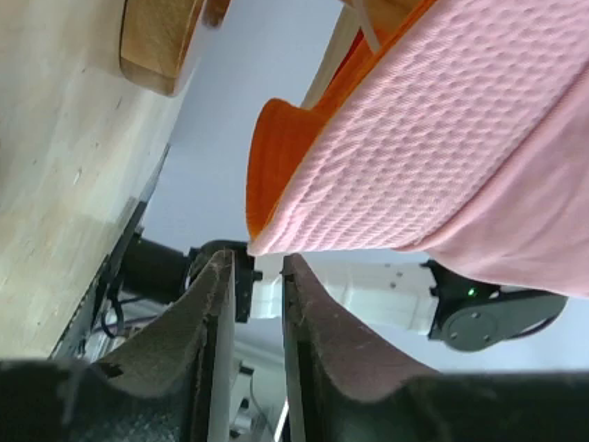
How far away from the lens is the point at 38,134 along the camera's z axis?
121 mm

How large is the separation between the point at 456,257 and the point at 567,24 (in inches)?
3.73

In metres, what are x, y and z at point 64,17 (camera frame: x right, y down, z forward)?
(-0.047, -0.042, 0.106)

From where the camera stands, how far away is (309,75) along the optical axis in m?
0.836

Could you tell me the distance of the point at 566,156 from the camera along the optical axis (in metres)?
0.174

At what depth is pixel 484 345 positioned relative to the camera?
1.944 ft

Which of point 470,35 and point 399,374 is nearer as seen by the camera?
point 399,374

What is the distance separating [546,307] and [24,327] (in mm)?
506

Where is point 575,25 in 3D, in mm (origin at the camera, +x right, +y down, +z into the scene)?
(72, -50, 141)

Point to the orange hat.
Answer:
[286,161]

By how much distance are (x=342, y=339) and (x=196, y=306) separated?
3.0 cm

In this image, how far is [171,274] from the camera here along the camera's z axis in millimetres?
563

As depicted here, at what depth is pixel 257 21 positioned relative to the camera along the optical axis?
79.6 cm

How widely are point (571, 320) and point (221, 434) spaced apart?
107.4cm

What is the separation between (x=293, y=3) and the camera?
790 millimetres

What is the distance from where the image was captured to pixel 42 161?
134mm

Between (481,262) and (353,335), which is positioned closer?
(353,335)

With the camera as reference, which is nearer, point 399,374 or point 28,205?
point 399,374
